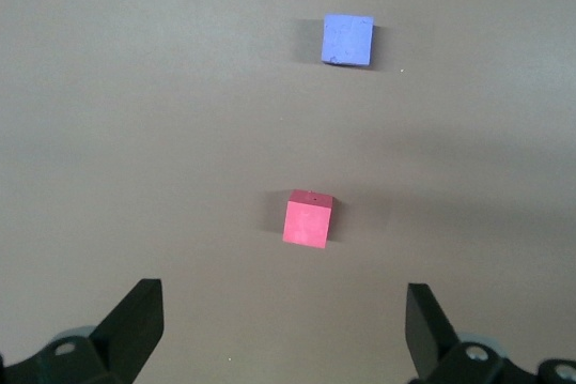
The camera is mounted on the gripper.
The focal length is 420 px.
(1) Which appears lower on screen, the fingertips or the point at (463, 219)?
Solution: the fingertips
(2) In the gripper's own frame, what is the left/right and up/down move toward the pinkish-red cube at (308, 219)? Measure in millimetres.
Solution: right 6 and down 68
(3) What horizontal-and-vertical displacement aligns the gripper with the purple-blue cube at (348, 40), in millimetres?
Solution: right 57 and up 169
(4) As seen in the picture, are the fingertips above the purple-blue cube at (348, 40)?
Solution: nope
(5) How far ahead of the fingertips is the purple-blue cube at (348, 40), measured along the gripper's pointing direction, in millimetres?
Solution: 376
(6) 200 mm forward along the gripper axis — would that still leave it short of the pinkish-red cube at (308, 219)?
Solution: yep
